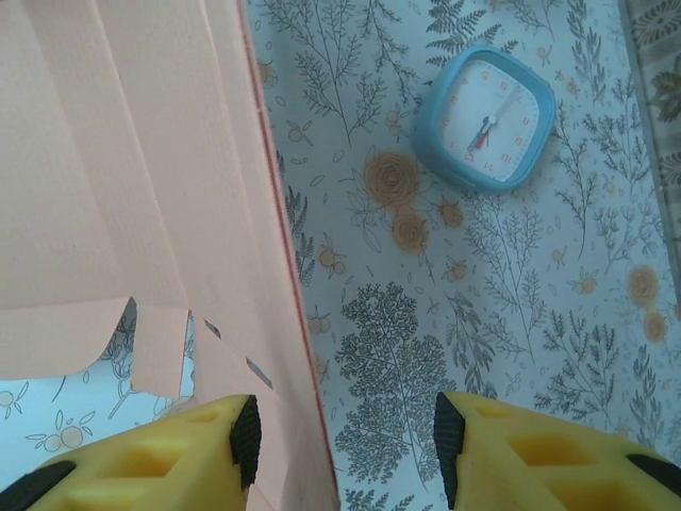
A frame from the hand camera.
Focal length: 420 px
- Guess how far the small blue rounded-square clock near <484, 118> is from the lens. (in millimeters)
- 300 millimeters.
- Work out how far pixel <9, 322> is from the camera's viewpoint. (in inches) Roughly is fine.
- 9 inches.
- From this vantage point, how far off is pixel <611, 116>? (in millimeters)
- 382 millimeters.
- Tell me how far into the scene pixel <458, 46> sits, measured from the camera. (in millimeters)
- 335 millimeters.
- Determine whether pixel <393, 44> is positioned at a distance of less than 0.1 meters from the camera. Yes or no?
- No.
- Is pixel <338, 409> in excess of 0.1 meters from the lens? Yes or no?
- Yes.
